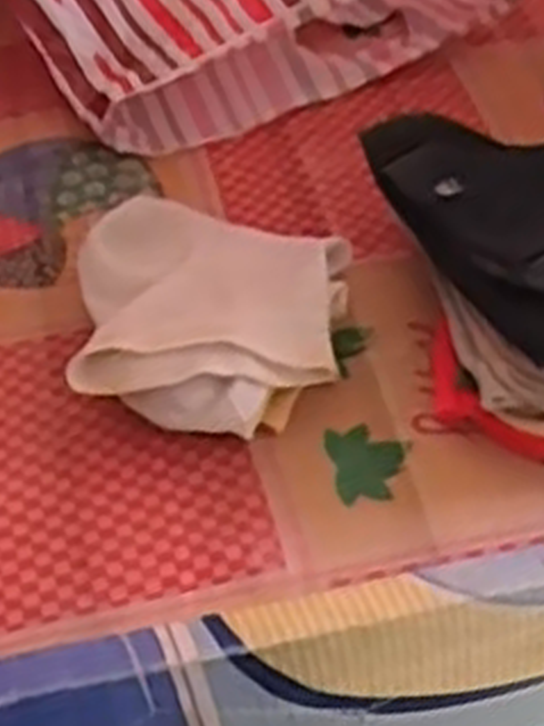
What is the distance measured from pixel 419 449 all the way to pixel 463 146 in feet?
0.46

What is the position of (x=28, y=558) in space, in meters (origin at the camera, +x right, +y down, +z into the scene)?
(-0.093, 0.075, 0.516)

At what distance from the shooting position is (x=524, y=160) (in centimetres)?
57.6

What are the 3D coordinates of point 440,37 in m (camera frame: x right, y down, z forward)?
(0.091, -0.176, 0.721)

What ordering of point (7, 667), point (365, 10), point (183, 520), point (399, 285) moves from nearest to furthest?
point (7, 667) < point (183, 520) < point (399, 285) < point (365, 10)

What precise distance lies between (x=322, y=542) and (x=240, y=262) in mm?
132

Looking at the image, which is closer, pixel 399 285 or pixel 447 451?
pixel 447 451

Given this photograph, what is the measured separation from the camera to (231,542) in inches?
20.10

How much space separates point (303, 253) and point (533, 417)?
122mm

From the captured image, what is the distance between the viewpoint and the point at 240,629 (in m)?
0.48

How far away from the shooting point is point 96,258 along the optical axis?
1.898 ft

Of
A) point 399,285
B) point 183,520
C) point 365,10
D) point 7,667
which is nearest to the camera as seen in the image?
point 7,667

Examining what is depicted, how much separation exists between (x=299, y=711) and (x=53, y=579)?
4.14 inches

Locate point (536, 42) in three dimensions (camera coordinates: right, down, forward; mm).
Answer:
(145, -177, 730)

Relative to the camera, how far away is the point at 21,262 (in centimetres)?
62.6

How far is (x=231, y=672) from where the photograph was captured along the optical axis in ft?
1.58

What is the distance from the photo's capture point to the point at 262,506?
0.52m

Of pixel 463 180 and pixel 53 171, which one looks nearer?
pixel 463 180

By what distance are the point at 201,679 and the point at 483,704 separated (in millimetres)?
124

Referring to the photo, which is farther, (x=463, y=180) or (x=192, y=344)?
(x=463, y=180)

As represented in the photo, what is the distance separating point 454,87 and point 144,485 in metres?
0.30

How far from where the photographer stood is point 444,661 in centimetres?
50.8

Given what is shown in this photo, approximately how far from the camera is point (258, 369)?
1.709ft
